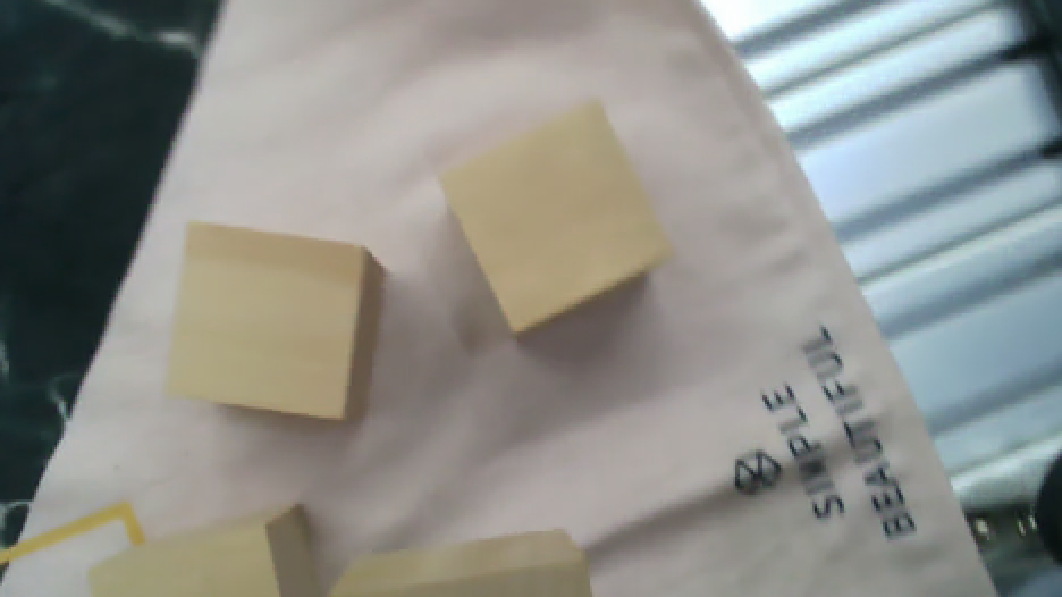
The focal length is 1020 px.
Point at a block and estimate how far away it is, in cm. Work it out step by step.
Location: (550, 198)
Endpoints: (476, 257), (636, 177)
Apparent size = √((636 − 476)² + (257 − 177)²) = 179 px
True size ≈ 5.9 cm
Distance = focal length × true size / apparent size = 1020 × 5.9 / 179 = 33.6 cm
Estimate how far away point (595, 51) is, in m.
0.396
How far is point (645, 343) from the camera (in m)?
0.393
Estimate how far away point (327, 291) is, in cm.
34.0
